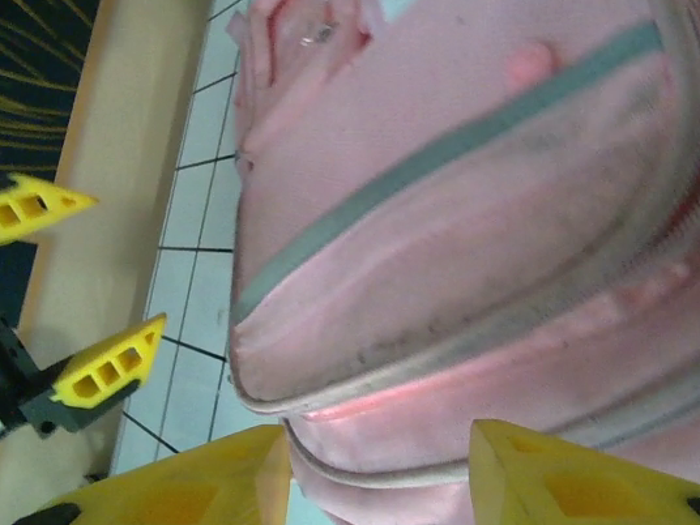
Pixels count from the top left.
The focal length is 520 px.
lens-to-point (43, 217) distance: 0.250 metres
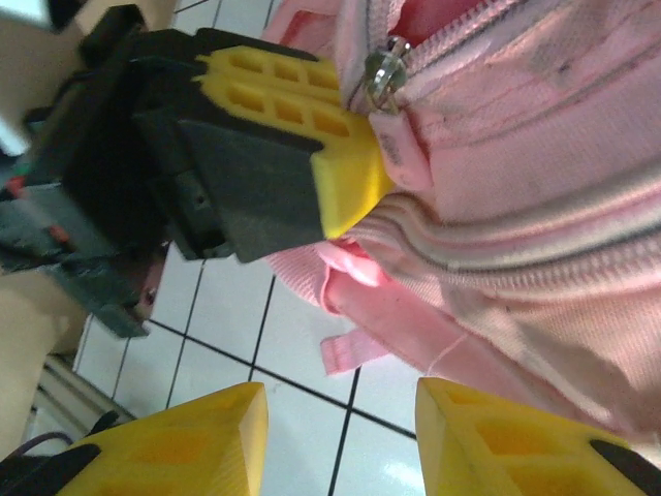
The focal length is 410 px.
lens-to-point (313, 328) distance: 0.314 metres
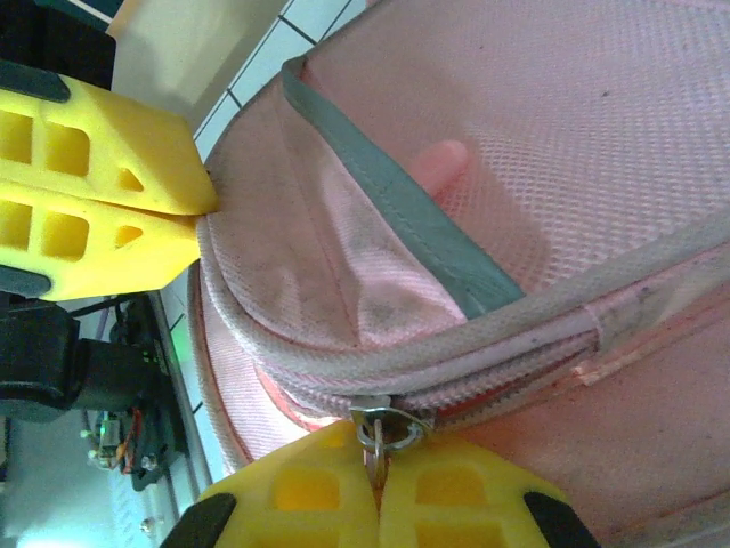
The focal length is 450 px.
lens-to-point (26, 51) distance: 0.138 metres
